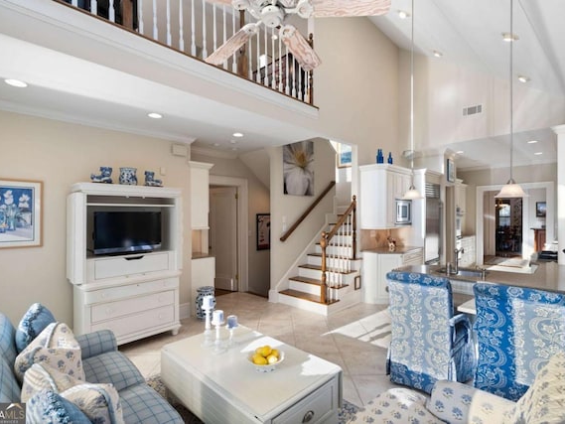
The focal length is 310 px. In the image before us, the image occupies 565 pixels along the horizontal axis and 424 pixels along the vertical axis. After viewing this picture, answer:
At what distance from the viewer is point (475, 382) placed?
2192 mm

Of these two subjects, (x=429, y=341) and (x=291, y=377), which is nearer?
(x=291, y=377)

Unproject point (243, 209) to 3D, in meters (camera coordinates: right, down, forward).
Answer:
(-0.75, -0.06, 5.85)

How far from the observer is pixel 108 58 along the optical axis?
2.27m

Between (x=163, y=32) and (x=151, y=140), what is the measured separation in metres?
1.59

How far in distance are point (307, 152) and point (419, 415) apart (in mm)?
4681

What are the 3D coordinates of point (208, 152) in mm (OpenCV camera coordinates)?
(-1268, -1011, 5172)

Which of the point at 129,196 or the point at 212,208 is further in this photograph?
the point at 212,208

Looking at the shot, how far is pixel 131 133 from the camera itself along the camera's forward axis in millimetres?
3825

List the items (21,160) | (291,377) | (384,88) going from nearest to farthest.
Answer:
(291,377) → (21,160) → (384,88)

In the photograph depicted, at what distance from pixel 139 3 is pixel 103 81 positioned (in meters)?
0.73

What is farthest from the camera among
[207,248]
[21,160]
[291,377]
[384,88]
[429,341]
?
[384,88]

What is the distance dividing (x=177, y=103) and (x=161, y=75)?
0.43 m

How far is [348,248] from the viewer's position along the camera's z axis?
5.30m

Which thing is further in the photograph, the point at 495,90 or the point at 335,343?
the point at 495,90

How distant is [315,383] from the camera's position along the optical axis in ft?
6.00

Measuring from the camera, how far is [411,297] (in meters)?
2.38

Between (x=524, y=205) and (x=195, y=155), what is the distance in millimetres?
8835

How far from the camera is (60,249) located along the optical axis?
3.28m

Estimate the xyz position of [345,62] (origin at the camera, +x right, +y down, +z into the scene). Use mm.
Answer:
(1006, -2420, 4939)

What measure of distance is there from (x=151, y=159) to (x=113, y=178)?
0.54 meters

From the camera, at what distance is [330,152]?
6584 mm

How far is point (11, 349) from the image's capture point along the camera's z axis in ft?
5.64
